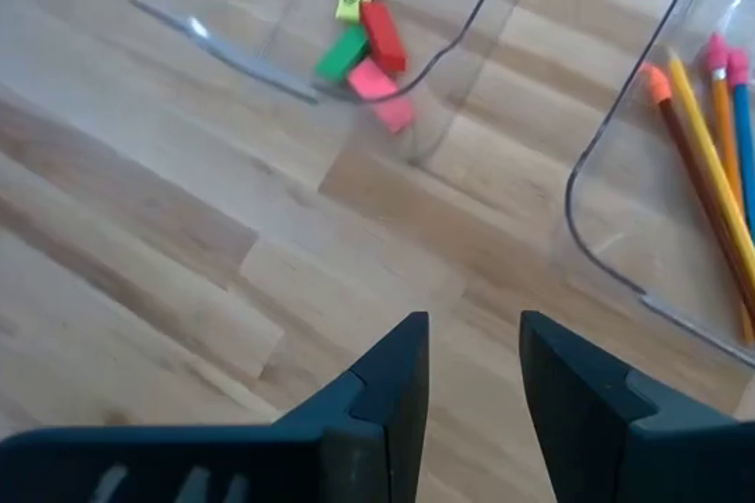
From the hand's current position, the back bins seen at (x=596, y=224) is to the right.
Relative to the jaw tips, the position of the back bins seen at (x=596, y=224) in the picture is higher.
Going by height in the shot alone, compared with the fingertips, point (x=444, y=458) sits lower.
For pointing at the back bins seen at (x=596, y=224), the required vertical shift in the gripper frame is down.
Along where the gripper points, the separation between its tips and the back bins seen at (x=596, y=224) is 181mm.
